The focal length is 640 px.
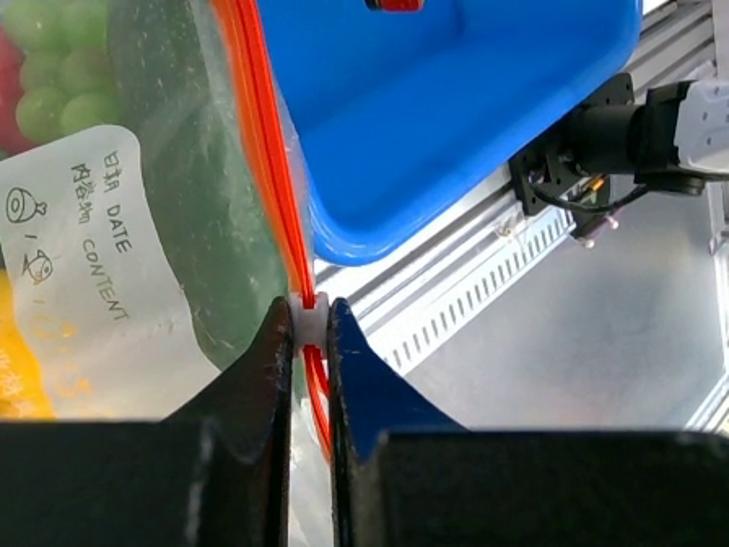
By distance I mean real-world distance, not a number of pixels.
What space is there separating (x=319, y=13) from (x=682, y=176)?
318mm

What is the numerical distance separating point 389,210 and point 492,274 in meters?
0.268

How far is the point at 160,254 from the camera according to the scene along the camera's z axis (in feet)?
0.573

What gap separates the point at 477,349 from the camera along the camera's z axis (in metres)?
0.571

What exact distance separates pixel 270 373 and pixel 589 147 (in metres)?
0.533

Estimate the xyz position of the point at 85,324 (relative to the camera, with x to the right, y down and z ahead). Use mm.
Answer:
(-81, 15, 180)

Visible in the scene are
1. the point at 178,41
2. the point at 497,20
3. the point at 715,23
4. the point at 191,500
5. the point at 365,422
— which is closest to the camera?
the point at 191,500

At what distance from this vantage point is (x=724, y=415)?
98.6cm

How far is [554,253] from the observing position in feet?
2.050

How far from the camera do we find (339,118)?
0.428 metres

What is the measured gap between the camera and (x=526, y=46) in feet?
1.481

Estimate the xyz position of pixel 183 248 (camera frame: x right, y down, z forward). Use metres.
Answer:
(-0.050, -0.007, 0.173)

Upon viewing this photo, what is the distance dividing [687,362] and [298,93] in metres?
0.695

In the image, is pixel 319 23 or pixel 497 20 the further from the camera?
pixel 497 20

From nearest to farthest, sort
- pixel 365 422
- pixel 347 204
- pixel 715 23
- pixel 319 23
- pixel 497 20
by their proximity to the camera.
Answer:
pixel 365 422, pixel 347 204, pixel 319 23, pixel 497 20, pixel 715 23

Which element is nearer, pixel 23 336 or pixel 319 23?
pixel 23 336

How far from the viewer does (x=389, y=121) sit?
0.407 metres

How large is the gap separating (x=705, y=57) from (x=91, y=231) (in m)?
0.807

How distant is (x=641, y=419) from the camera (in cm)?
80.6

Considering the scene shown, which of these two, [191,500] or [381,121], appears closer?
[191,500]

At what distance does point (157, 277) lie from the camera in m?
0.175

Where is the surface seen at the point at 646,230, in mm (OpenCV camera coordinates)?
(319, -50, 741)

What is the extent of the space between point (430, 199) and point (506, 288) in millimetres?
278
